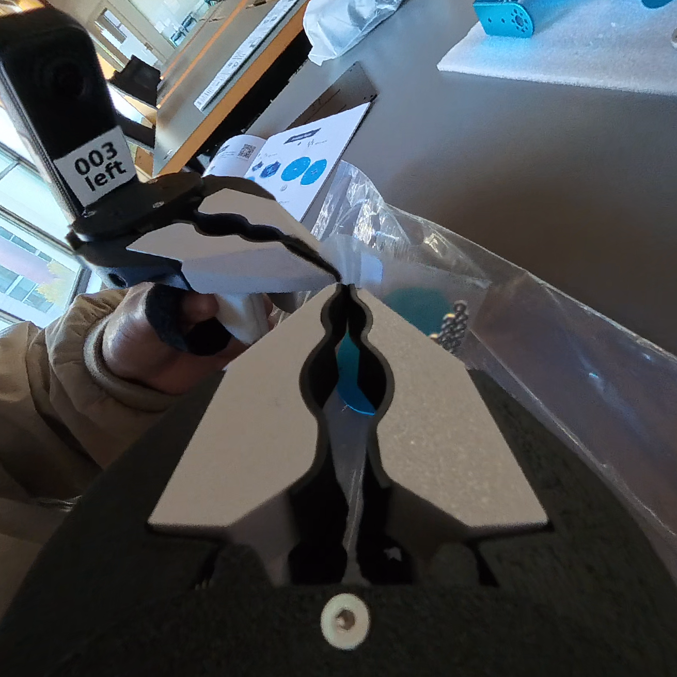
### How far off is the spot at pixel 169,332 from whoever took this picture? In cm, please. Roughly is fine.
21 centimetres

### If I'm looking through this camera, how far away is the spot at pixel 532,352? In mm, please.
177 millimetres

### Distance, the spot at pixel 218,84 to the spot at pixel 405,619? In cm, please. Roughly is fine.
134 centimetres

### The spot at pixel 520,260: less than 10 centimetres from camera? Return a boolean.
false

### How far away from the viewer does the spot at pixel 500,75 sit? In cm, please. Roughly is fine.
29 centimetres

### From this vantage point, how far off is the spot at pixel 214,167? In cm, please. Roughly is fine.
60 centimetres

